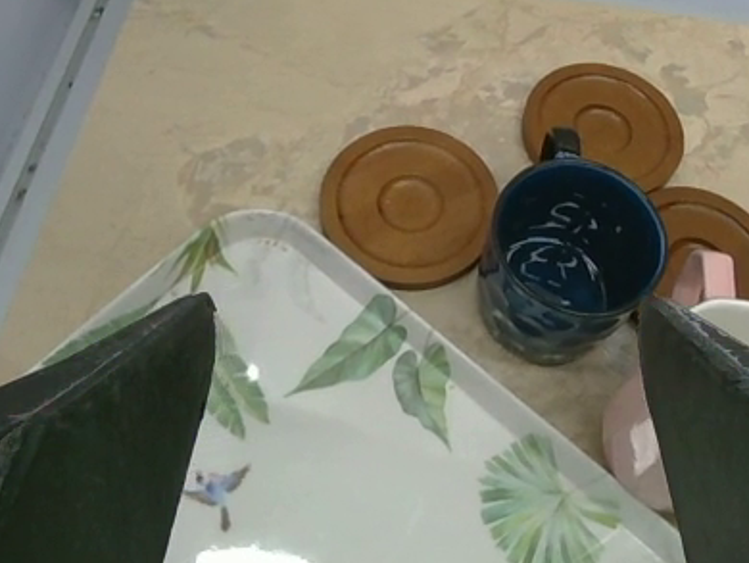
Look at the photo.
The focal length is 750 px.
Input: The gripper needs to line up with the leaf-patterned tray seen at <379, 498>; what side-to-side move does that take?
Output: left by 3.4 centimeters
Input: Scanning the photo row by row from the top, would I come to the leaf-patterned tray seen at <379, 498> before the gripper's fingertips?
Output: no
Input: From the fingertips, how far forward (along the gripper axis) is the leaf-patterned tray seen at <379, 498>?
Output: 5.2 centimeters
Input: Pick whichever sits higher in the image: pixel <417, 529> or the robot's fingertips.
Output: the robot's fingertips
